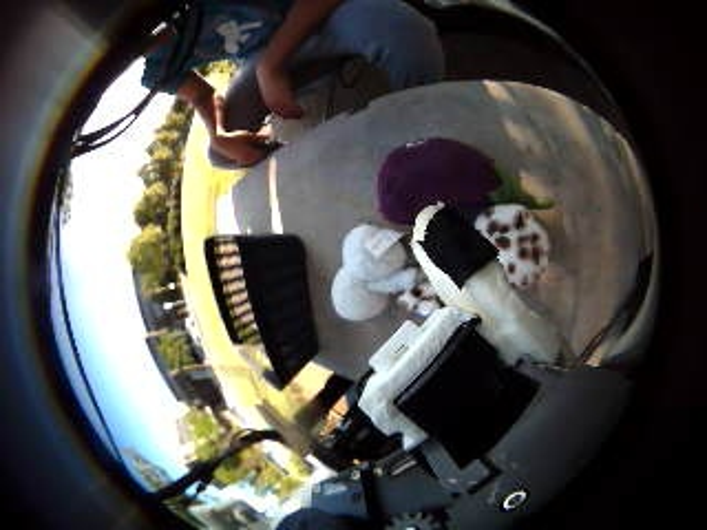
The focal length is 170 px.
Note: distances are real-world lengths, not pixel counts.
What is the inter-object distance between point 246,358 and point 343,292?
1.405 ft

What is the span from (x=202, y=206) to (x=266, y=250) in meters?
3.63

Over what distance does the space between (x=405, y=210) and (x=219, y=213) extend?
831mm

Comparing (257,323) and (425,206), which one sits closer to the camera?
(425,206)

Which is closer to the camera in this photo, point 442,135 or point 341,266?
point 442,135

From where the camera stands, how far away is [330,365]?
0.40m

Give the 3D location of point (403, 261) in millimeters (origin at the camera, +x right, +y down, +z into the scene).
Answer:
(57, 1, 185)

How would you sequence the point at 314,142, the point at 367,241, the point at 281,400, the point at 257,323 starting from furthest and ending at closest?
the point at 281,400, the point at 314,142, the point at 257,323, the point at 367,241

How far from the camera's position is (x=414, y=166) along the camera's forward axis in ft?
0.47

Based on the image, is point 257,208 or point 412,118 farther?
point 257,208

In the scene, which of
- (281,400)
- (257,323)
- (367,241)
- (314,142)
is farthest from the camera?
(281,400)

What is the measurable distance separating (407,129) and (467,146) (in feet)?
0.39

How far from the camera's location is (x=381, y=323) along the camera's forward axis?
28.6 cm

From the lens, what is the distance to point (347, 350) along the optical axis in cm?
34.7

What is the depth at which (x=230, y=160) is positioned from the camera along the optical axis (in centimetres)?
47.5

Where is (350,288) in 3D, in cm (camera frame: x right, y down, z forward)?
(-0.3, 3.4, 20.9)

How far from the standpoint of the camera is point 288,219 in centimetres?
36.8

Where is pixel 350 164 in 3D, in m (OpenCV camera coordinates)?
(-0.004, -0.165, 0.263)

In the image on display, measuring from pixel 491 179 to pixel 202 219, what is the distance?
12.847 ft

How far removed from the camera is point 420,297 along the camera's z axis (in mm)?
161

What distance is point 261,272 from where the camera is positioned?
0.26m

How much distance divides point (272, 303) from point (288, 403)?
283.3 cm

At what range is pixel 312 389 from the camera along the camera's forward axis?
152.9cm
